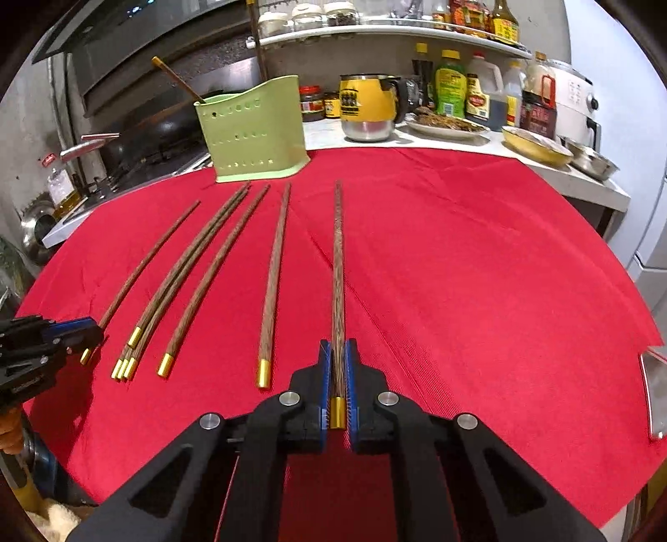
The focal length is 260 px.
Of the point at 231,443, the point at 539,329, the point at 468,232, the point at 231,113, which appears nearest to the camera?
the point at 231,443

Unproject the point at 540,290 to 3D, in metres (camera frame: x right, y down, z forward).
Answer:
(0.149, 0.004, 0.145)

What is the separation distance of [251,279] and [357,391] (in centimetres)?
12.6

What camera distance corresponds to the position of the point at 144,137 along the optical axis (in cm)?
43.2

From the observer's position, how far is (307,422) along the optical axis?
0.067 metres

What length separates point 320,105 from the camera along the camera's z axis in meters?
0.617

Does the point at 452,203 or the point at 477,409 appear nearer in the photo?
the point at 477,409

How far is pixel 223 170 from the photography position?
1.071 feet

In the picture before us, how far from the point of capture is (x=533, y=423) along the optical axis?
3.45 inches

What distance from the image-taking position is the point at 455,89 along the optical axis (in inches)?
20.38

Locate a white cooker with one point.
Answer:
(575, 99)

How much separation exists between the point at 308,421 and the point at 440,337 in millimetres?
93

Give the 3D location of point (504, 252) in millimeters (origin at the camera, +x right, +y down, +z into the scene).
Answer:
(136, -26, 176)

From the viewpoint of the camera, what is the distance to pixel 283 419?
6.7 centimetres

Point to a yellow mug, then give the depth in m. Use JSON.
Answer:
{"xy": [367, 104], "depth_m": 0.352}

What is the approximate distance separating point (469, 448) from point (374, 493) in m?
0.057

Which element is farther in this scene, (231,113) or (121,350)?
(231,113)

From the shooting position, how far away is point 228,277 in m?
0.184

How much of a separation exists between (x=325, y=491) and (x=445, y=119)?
25.36 inches
